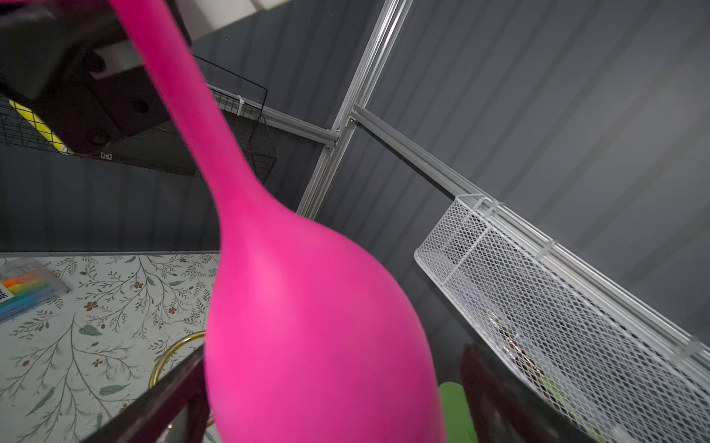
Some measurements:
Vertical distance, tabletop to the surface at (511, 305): 0.389 metres.
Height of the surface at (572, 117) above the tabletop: 0.606 metres.
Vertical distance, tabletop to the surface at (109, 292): 0.000 metres.
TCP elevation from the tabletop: 0.428 metres.
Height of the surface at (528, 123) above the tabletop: 0.582 metres.
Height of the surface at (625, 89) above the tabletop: 0.649 metres.
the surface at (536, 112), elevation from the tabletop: 0.598 metres.
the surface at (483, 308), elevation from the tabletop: 0.361 metres.
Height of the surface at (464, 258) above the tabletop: 0.403 metres.
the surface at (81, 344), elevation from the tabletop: 0.000 metres.
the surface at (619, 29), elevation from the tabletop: 0.708 metres.
